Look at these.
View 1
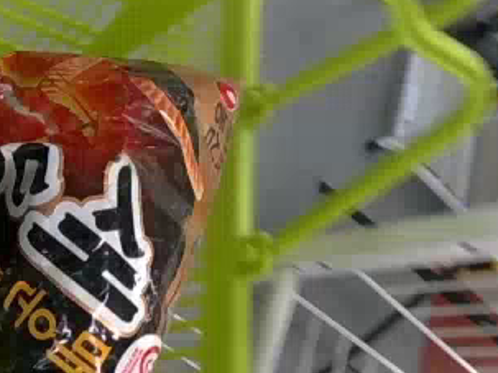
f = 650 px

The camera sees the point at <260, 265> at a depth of 28.1 cm.
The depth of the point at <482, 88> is 22.3 cm.
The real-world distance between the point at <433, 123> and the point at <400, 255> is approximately 194.3 cm.
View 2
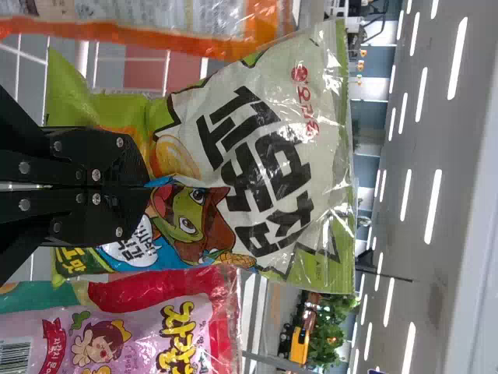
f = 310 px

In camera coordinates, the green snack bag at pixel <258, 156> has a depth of 16.8 cm.
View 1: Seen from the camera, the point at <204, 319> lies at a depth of 29.4 cm.
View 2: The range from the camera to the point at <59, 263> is 20.8 cm.
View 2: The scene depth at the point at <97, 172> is 13.8 cm.
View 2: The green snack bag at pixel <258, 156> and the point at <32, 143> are 10.1 cm apart.
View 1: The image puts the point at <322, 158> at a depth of 187.8 cm.
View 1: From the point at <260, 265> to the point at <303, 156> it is 156.0 cm.
